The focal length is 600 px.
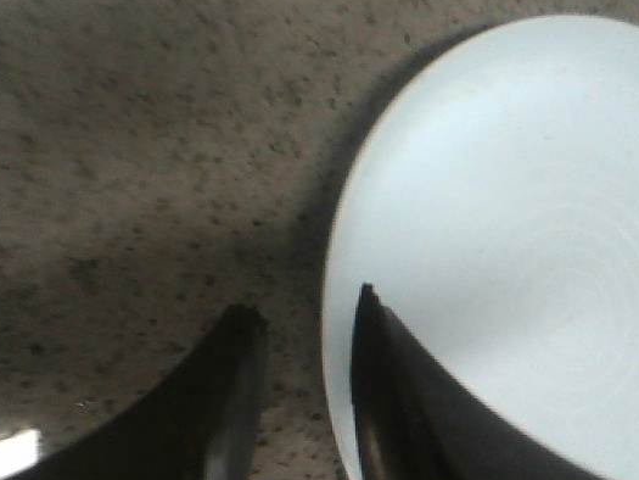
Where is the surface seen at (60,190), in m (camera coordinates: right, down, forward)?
(-0.067, -0.013, 0.154)

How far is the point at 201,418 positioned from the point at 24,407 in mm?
92

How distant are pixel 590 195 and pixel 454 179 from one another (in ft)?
0.17

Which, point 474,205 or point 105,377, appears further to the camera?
point 474,205

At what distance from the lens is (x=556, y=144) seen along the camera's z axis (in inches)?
7.61

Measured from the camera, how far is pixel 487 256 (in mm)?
187

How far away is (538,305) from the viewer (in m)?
0.19

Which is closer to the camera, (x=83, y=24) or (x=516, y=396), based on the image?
(x=83, y=24)

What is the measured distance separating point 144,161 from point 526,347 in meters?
0.13

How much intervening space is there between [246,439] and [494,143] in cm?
12.1

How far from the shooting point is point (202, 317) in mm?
164

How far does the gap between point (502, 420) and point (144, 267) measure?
10.6 cm

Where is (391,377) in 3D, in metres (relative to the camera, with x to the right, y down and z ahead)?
(0.012, 0.022, 0.099)

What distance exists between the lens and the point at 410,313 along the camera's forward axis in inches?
7.04

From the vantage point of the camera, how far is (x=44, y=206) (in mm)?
153

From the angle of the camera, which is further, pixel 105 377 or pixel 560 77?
pixel 560 77

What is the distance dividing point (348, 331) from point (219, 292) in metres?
0.04

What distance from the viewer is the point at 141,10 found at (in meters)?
0.16

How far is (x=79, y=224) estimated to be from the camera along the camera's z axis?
0.15m

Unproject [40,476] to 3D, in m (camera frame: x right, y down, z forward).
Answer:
(-0.030, 0.026, 0.067)

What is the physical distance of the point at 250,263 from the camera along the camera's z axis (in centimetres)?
16.8
